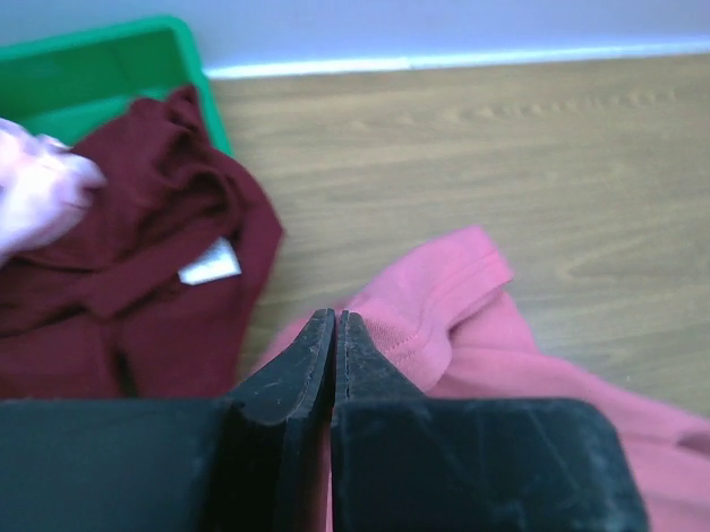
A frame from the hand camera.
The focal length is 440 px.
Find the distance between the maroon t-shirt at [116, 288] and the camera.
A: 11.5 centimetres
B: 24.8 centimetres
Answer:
B
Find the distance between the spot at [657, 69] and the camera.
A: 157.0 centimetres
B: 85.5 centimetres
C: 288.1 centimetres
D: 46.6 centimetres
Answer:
D
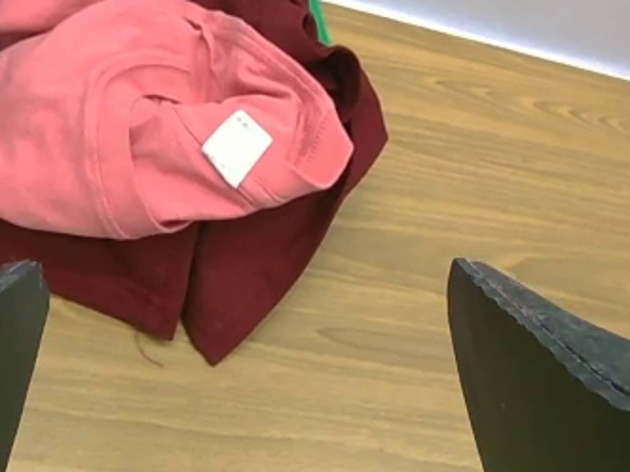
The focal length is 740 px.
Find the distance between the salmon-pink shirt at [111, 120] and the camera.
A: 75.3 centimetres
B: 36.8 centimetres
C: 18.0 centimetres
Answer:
B
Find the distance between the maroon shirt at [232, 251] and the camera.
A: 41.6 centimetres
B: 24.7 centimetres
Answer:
A
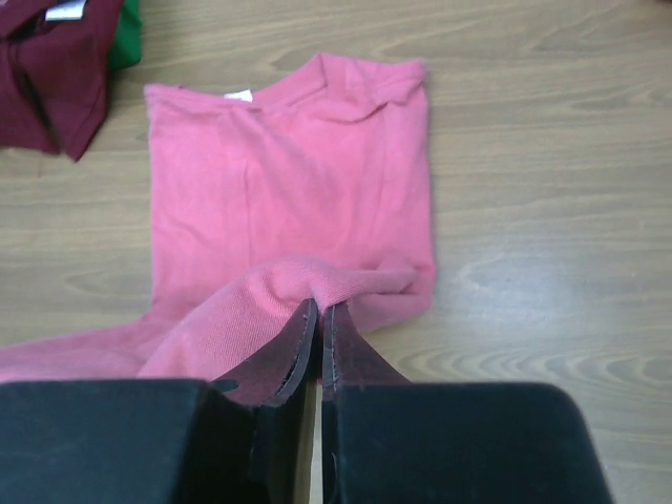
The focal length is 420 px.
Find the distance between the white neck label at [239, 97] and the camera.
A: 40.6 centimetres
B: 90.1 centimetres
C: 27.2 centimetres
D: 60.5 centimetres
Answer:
A
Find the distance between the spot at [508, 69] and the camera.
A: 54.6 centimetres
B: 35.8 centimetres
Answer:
B
